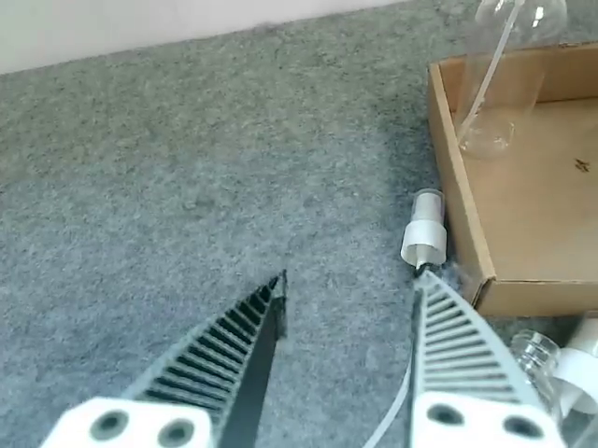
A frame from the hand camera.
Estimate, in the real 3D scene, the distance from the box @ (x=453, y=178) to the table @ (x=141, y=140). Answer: 23.0 cm
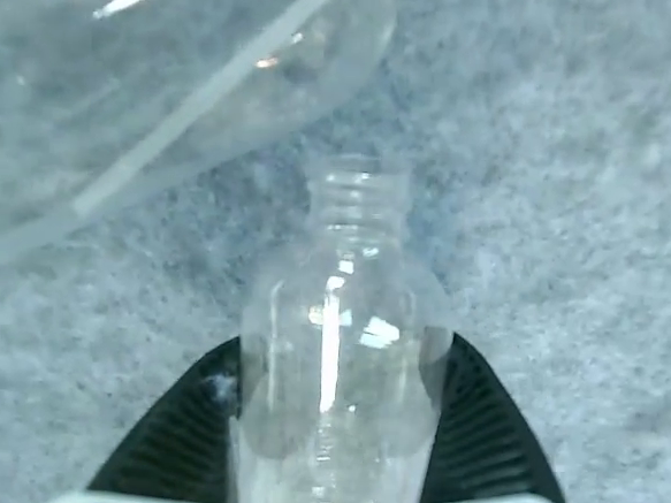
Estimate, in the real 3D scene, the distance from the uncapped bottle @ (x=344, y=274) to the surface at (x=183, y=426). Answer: 4.2 cm
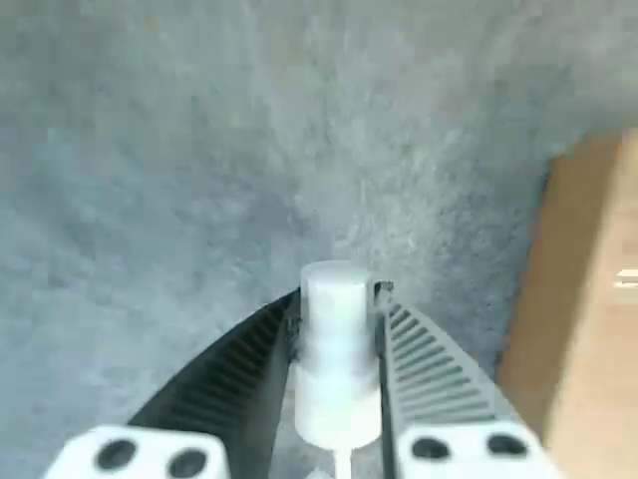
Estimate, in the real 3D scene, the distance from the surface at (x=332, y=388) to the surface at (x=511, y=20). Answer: 13.7 cm
